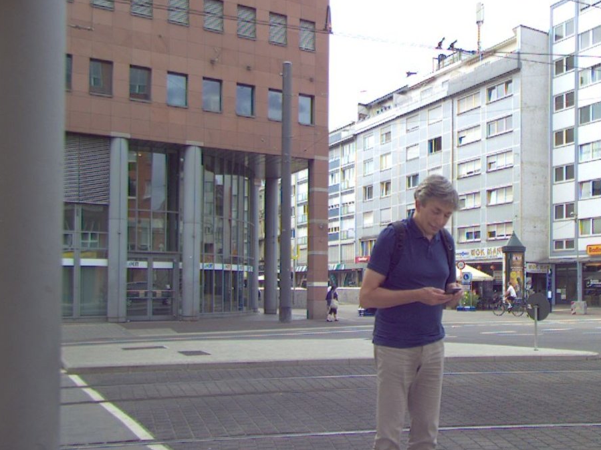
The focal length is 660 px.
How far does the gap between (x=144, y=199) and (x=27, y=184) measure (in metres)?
30.3

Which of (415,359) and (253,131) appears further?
(253,131)

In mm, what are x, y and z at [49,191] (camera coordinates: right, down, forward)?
(-648, -81, 1831)

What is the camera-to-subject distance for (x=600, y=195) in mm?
47046

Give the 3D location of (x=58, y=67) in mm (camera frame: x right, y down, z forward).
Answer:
(-619, -391, 1837)

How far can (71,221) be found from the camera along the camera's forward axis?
25525 millimetres

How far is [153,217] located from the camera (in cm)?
3016

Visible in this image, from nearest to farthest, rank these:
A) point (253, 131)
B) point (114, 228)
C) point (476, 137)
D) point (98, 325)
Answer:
point (98, 325) < point (114, 228) < point (253, 131) < point (476, 137)

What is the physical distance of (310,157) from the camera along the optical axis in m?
29.5

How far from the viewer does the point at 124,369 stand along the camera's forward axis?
11.3 meters

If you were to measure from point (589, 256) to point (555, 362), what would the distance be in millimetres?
40147

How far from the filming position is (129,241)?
1219 inches

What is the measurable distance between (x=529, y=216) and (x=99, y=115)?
3650 cm

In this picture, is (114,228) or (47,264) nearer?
(47,264)

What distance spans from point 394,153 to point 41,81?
67381 mm

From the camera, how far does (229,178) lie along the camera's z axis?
30.4m

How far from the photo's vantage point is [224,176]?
3032 centimetres

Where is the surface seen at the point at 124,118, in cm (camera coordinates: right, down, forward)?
(-655, -383, 2622)

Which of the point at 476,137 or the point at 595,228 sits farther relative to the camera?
the point at 476,137

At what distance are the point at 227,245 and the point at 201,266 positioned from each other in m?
1.87

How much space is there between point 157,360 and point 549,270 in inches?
1816

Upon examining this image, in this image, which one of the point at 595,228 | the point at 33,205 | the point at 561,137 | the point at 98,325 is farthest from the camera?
the point at 561,137

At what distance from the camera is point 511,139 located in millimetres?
52045
